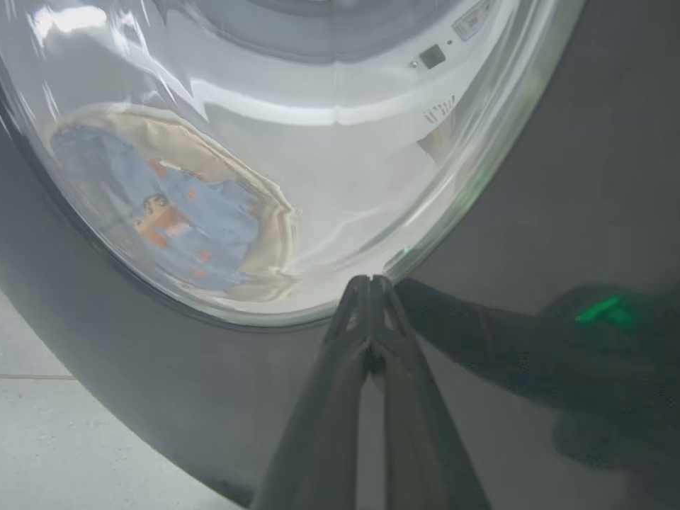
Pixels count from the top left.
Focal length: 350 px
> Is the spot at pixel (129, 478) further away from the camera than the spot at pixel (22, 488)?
yes
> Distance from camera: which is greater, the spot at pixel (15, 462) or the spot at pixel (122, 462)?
the spot at pixel (122, 462)
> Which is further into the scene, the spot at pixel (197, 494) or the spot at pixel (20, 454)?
the spot at pixel (197, 494)
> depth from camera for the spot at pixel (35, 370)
approximately 449 mm
